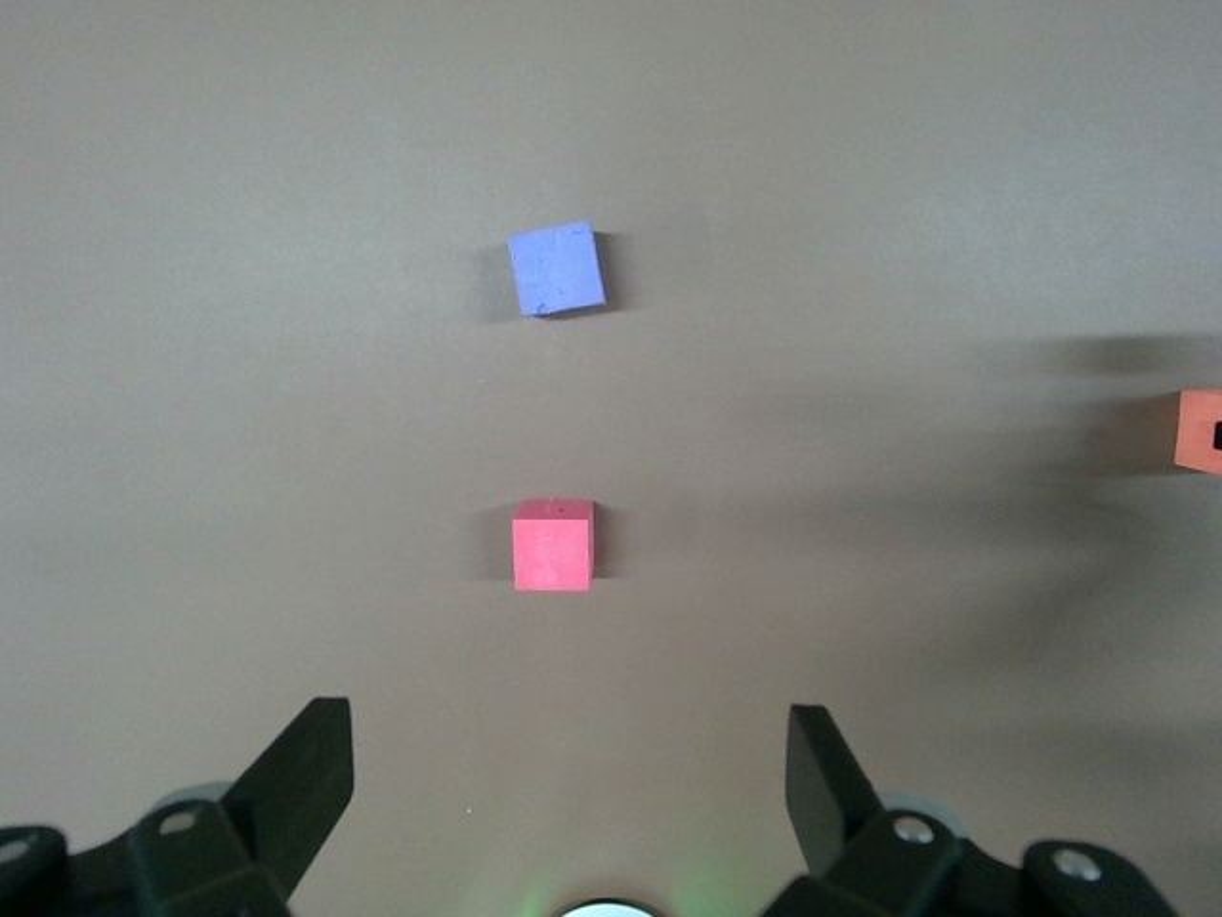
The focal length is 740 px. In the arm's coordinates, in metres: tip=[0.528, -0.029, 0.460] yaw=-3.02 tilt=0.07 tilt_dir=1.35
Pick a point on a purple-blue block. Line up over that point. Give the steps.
Purple-blue block: at (554, 258)
Spot straight below the gripper: (618, 453)
Gap right in the image: about -0.042 m
Gap up in the image: about 0.153 m
Image right, in the arm's axes = (cos(yaw), sin(yaw)) = (cos(-3.02), sin(-3.02)) = (-0.993, -0.121)
Image up, in the arm's axes = (-sin(yaw), cos(yaw)) = (0.121, -0.993)
Move = gap right * image right + gap up * image up = -0.042 * (-0.993, -0.121) + 0.153 * (0.121, -0.993) = (0.060, -0.147) m
Goal = tip + move = (0.528, -0.029) + (0.060, -0.147) = (0.588, -0.176) m
Distance to move = sqrt(0.060^2 + (-0.147)^2) = 0.159 m
Lined up before moving (within 0.02 m)? 0.159 >= 0.02, so no
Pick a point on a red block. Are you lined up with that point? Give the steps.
Red block: at (554, 530)
Spot straight below the gripper: (618, 453)
Gap right in the image: about -0.050 m
Gap up in the image: about -0.052 m
Image right, in the arm's axes = (cos(yaw), sin(yaw)) = (cos(-3.02), sin(-3.02)) = (-0.993, -0.121)
Image up, in the arm's axes = (-sin(yaw), cos(yaw)) = (0.121, -0.993)
Move = gap right * image right + gap up * image up = -0.050 * (-0.993, -0.121) + (-0.052) * (0.121, -0.993) = (0.043, 0.058) m
Goal = tip + move = (0.528, -0.029) + (0.043, 0.058) = (0.571, 0.029) m
Distance to move = sqrt(0.043^2 + 0.058^2) = 0.072 m
Lined up (within 0.02 m)? 0.072 >= 0.02, so no
